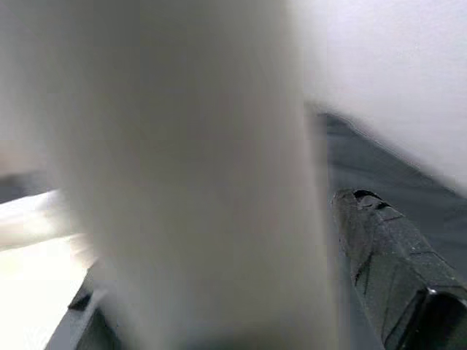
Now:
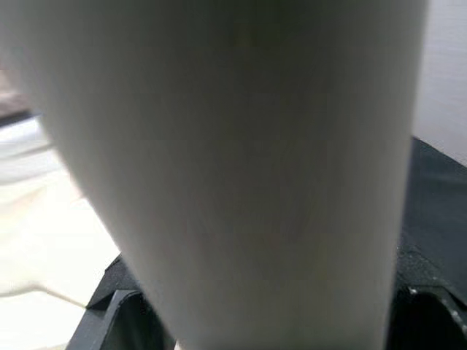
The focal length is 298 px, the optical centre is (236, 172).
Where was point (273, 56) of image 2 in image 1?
out of view
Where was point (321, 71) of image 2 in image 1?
out of view
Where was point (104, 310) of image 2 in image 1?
on the gripper
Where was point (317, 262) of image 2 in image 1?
out of view
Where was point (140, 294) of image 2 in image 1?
on the gripper
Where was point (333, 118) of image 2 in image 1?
out of view
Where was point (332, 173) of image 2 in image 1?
out of view
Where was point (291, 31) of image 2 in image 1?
out of view
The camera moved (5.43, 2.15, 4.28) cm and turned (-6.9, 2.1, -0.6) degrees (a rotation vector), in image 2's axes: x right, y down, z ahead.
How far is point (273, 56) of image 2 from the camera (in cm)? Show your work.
Match in image 1: out of view, so can't triangulate
Depth by eye ≈ 3.7 cm
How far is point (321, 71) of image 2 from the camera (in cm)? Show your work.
Match in image 1: out of view, so can't triangulate
Depth by eye ≈ 3.8 cm
